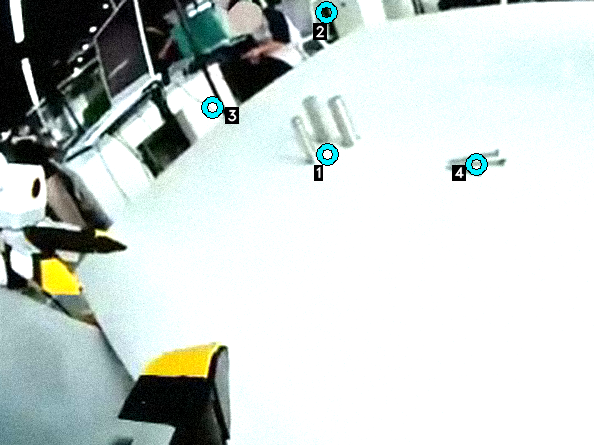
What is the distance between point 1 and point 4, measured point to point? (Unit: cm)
20.2 centimetres
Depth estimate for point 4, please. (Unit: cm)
30.5 centimetres
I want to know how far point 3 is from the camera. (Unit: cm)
229.7 centimetres
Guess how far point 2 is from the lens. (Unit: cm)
325.5 centimetres
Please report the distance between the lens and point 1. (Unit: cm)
45.6 centimetres
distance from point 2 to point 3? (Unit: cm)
187.7 centimetres
